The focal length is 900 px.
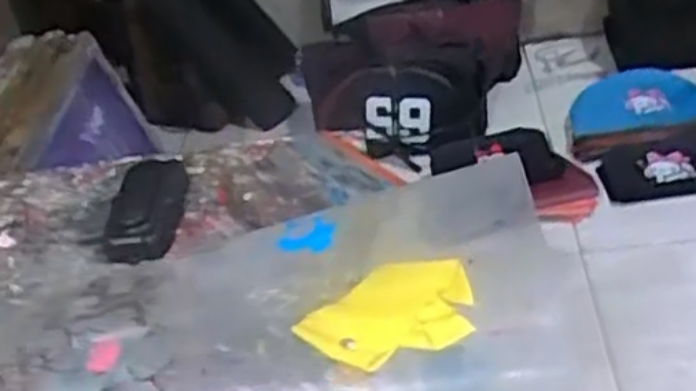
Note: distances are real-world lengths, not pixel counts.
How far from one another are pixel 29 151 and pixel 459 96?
0.852 m

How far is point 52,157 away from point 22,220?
348mm

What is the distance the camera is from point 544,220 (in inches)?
58.87

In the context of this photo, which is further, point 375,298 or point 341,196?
point 341,196

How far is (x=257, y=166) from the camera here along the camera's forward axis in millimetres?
704

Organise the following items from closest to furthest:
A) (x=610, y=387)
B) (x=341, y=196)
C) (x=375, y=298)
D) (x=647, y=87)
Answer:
(x=375, y=298) → (x=341, y=196) → (x=610, y=387) → (x=647, y=87)

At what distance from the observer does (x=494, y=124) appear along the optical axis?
1.685 m

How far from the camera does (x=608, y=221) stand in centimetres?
149.2

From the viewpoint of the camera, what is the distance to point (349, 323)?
0.573m

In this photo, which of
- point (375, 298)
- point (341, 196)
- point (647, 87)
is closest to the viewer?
point (375, 298)

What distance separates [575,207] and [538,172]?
0.088 metres

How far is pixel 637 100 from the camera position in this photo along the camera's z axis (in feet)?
5.426

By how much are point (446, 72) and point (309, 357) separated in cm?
117.6

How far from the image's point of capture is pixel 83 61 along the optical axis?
3.842 feet

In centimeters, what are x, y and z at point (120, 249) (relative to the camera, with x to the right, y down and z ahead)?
(-16.5, 4.0, 66.4)

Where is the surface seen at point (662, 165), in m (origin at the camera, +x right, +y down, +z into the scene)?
(0.547, -0.052, 1.562)

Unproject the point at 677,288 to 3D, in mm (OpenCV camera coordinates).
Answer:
(515, 146, 1388)

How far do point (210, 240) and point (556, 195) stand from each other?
0.951 meters

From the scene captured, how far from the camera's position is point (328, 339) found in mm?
569

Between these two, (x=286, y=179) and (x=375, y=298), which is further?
(x=286, y=179)

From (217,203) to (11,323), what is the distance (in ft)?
0.570

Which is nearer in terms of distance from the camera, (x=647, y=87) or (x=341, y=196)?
(x=341, y=196)

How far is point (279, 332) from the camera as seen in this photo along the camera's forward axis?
23.04 inches
